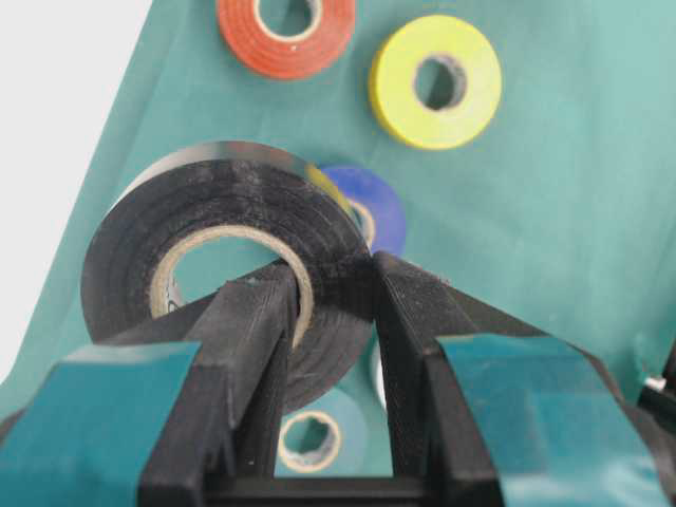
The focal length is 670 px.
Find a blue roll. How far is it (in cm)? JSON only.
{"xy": [378, 208], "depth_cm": 39.0}
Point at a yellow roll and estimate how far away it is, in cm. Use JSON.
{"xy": [445, 39], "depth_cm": 38.4}
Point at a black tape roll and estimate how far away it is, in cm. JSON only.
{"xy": [212, 190], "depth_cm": 12.6}
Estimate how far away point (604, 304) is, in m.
0.449
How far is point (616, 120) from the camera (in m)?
0.432
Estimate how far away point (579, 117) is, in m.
0.426
